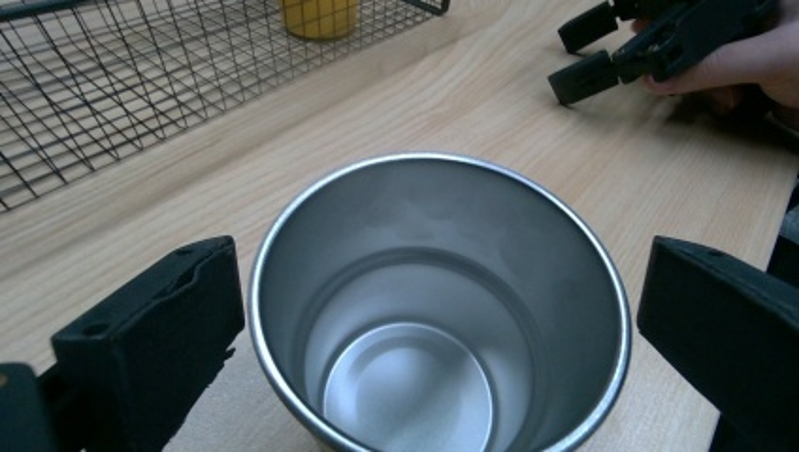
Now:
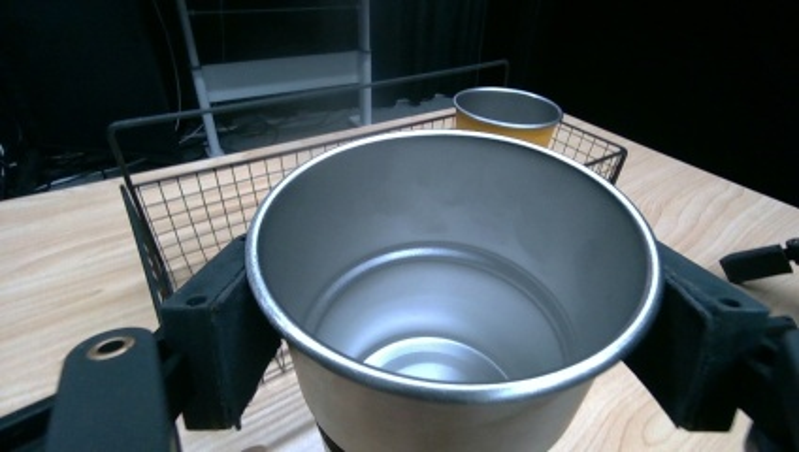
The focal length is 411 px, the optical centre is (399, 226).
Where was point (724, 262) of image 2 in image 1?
[562, 30]
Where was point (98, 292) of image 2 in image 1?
out of view
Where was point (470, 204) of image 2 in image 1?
moved
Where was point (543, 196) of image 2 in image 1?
moved
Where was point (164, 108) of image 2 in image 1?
out of view
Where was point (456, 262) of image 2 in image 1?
moved
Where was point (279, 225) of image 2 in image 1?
on the gripper
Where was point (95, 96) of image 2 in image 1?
out of view
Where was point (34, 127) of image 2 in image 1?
out of view
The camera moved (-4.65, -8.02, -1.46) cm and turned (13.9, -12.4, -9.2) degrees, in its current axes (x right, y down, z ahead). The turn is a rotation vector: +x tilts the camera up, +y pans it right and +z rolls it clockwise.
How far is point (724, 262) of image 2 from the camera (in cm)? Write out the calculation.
Match in image 1: (562, 30)
Lens distortion: small
Without the rotation = (562, 30) rotated by (-13.9, 12.4, 9.2) degrees = (682, 162)
Parallax in y = 162 − 262 = -100 px
Pixels from centre = 162 − 226 = -64 px
Depth = (focal length × move down − pixels from centre × move ahead) / parallax = (411 × (-8.02) − (-64) × (-1.46)) / (-100) = (-3296.22 − 93.44) / (-100) = -3389.66 / (-100) = 33.9 cm
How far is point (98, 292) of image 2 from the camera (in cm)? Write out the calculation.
Match in image 1: out of view, so can't triangulate
Depth by eye ≈ 29.8 cm
